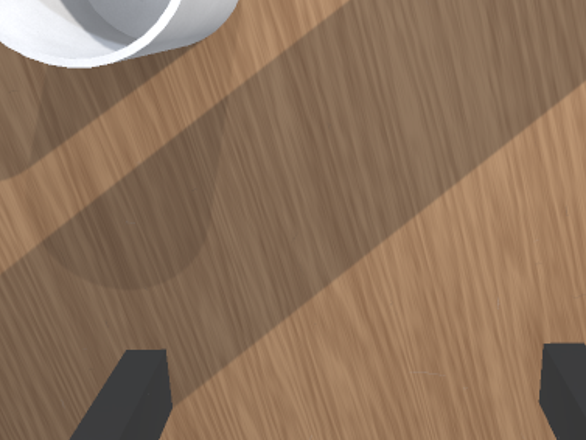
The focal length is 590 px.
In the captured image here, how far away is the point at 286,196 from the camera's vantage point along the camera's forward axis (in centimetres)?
30.9

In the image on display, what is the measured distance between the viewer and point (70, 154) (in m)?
0.314

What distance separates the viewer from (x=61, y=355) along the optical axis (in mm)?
357

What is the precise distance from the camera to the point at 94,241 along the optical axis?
0.330m

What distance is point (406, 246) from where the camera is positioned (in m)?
0.311

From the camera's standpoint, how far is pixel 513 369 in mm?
330

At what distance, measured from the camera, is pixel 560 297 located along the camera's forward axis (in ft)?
1.022

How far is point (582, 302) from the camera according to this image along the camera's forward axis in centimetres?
31.1
